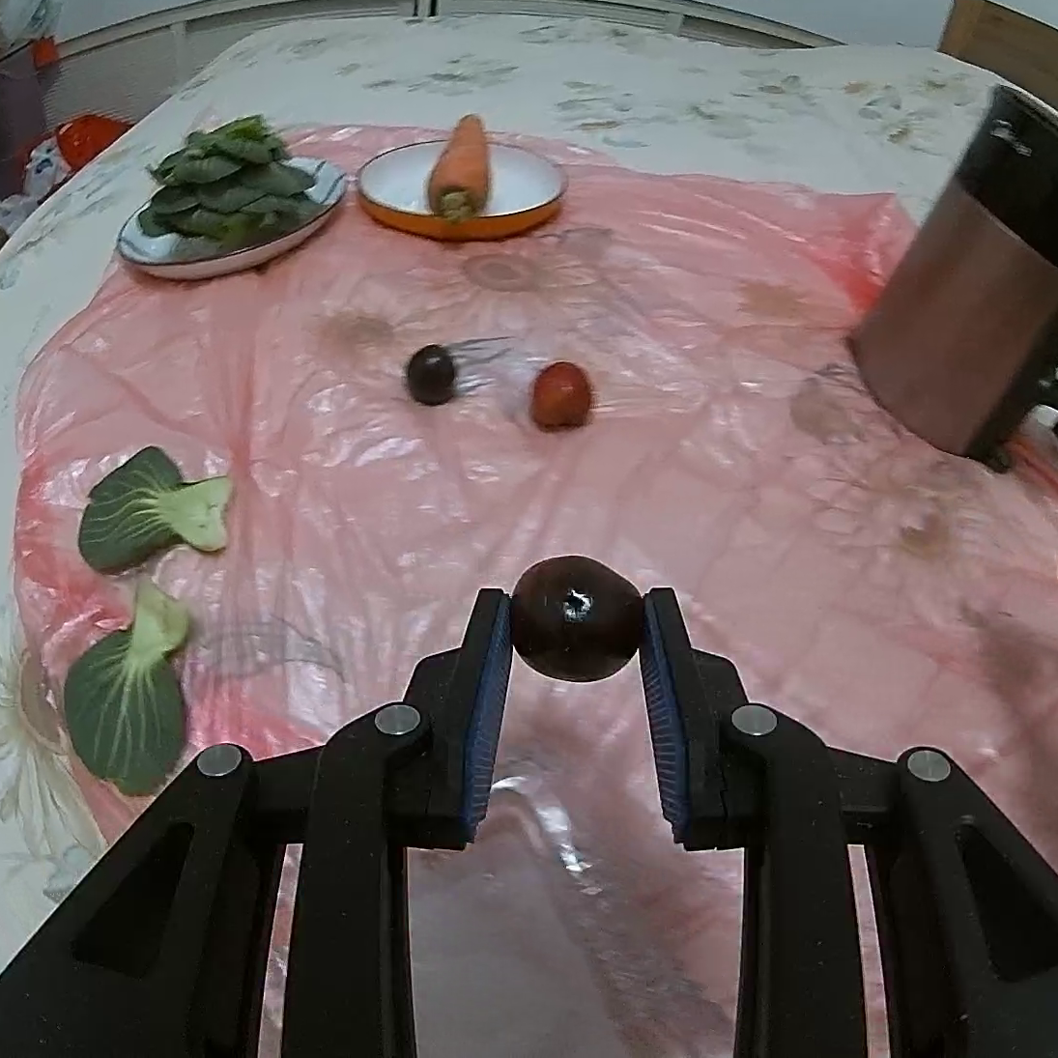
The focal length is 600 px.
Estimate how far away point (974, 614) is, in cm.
24.6
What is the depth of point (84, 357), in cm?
26.1
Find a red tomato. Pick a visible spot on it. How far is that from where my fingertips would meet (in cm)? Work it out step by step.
Where the fingertips would meet: pixel (569, 609), depth ≈ 13.1 cm
Red tomato: pixel (560, 396), depth ≈ 28.8 cm
Ahead = object depth − fingertip depth = 28.8 − 13.1 = 15.7 cm
Right of the fingertips ≈ -0.4 cm
Down from the fingertips ≈ -6.3 cm
Total distance = √(ahead² + right² + down²) = √(15.7² + (-0.4)² + (-6.3)²) = 16.9 cm
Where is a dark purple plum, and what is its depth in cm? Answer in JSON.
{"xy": [577, 620], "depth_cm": 11.1}
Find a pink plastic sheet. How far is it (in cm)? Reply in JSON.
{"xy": [374, 478], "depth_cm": 25.7}
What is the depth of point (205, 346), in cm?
28.6
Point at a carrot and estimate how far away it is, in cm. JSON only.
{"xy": [459, 185], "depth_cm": 38.1}
